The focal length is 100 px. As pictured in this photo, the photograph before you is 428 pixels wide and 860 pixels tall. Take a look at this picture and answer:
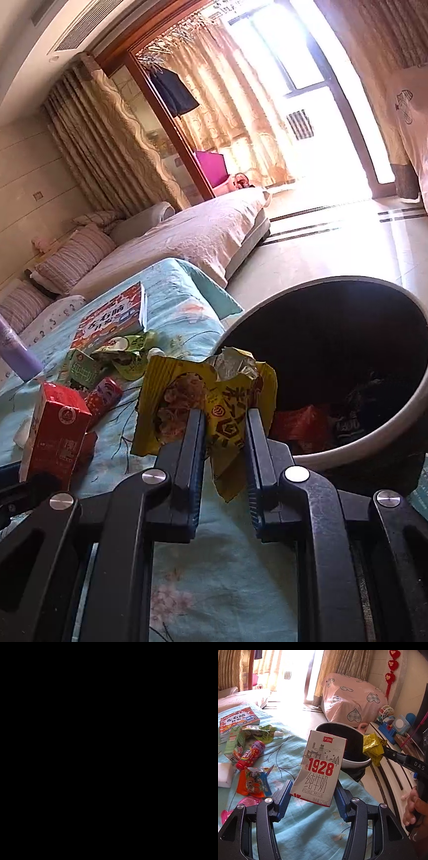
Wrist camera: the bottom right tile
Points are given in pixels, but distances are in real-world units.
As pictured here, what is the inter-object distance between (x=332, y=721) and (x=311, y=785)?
117.9 centimetres

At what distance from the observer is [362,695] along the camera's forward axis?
1.133 metres

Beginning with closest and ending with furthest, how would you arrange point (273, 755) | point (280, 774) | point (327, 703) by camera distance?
point (280, 774), point (273, 755), point (327, 703)

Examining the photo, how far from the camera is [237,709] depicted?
361 millimetres

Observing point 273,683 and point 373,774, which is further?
point 273,683

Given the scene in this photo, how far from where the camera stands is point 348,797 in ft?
0.275

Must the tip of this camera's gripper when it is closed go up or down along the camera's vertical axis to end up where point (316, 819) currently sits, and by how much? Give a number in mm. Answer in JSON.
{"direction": "down", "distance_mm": 77}

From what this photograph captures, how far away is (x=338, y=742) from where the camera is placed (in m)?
0.118

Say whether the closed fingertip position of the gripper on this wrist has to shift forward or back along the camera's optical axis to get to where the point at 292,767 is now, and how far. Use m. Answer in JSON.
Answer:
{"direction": "forward", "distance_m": 0.085}

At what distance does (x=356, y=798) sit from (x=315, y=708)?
2.115 metres

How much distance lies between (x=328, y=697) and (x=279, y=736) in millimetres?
1428

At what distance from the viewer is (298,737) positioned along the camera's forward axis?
28.0 cm

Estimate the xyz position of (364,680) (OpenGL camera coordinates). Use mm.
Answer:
(958, 1598, -1558)

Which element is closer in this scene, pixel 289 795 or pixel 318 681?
pixel 289 795

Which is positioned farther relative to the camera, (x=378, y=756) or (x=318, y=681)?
(x=318, y=681)

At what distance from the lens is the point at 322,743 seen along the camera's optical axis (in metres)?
0.117

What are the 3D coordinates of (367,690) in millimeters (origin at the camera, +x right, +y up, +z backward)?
(692, 941, -1139)

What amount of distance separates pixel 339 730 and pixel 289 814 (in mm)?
337

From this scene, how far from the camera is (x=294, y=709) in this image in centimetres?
173.1

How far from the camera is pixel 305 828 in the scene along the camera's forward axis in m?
0.130

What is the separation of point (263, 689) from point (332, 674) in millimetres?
1315

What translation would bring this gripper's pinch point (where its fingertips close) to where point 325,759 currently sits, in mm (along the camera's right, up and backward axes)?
(18, 32, 18)

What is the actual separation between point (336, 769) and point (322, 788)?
26mm

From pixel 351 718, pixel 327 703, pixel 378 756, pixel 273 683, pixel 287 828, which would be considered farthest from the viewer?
pixel 273 683

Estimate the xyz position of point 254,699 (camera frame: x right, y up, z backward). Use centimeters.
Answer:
(-92.6, 79.8, -98.9)

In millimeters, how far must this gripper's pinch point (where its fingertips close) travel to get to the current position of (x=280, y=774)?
101

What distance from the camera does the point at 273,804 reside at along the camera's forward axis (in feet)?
0.223
